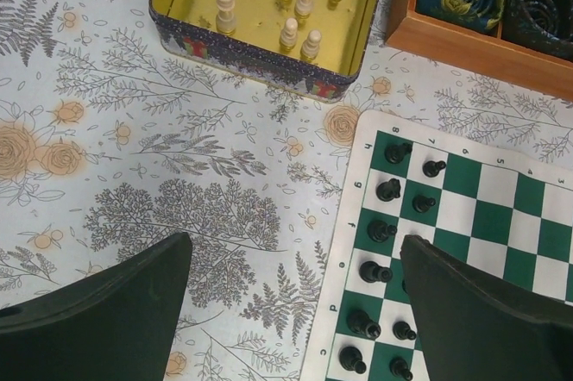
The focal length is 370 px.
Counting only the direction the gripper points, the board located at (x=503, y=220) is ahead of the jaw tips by 13.0cm.
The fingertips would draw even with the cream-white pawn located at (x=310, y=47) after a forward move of 23.0cm.
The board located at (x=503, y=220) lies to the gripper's right.
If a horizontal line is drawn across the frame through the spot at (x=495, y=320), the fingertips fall above it.
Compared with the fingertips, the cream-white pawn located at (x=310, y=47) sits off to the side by 0.8cm to the right.
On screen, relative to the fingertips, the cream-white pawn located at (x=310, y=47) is higher.
